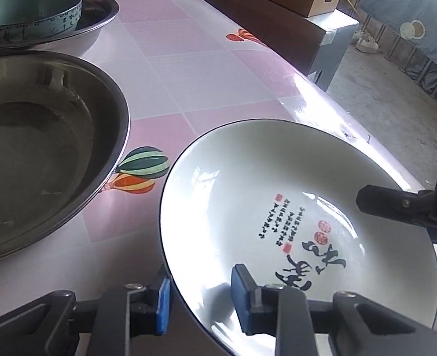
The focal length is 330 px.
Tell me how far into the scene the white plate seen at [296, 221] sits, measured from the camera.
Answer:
20.6 cm.
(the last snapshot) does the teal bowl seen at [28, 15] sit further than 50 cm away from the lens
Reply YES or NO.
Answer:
NO.
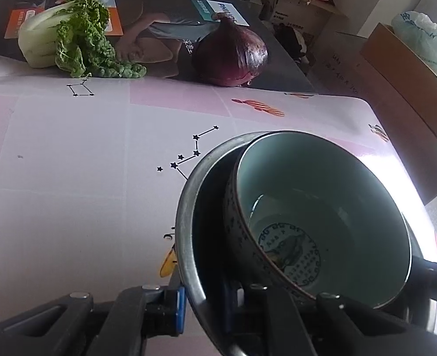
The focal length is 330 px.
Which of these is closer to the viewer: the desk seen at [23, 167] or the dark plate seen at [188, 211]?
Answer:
The dark plate.
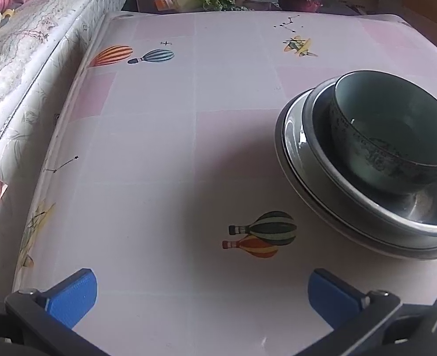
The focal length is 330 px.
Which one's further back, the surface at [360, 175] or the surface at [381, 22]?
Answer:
The surface at [381, 22].
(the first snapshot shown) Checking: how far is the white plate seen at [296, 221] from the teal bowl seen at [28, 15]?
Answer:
34.5 cm.
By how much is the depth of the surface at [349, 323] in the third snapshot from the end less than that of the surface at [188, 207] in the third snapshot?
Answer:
18.5 cm.
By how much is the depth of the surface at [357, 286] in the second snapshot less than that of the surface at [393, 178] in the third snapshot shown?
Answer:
3.1 cm.
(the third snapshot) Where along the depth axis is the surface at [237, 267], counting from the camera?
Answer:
22.4 cm.
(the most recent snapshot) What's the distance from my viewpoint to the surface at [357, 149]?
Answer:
21.3 cm.
